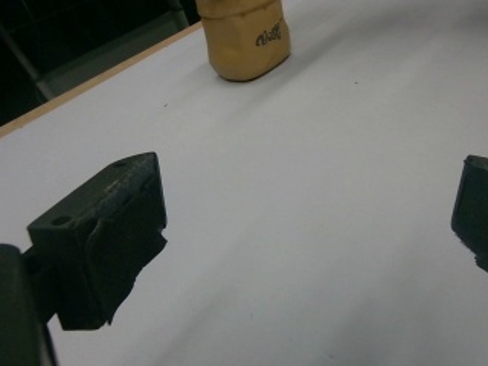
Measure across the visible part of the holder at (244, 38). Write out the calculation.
Real size ~ 7.7 cm
Edge pixels: (208, 44), (287, 25)
Apparent size = sqrt((287 - 208)**2 + (44 - 25)**2) = 81 px
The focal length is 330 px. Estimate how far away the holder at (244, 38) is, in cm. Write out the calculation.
Depth = focal length * real size / apparent size = 330 * 7.7 / 81 = 31.4 cm
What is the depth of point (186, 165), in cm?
24.0
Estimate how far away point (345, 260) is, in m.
0.158
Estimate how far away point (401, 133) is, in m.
0.217
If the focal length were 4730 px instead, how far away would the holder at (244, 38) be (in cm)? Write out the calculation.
Depth = focal length * real size / apparent size = 4730 * 7.7 / 81 = 449.6 cm
